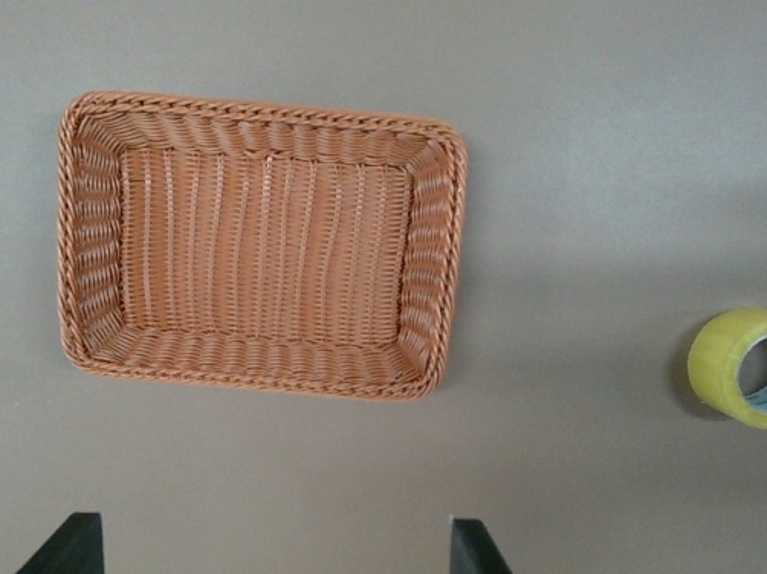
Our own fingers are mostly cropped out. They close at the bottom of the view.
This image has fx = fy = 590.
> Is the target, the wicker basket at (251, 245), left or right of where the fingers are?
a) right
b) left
b)
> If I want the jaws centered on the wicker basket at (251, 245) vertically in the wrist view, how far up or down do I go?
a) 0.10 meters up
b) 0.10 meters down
a)
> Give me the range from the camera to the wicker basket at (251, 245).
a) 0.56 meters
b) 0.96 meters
a)
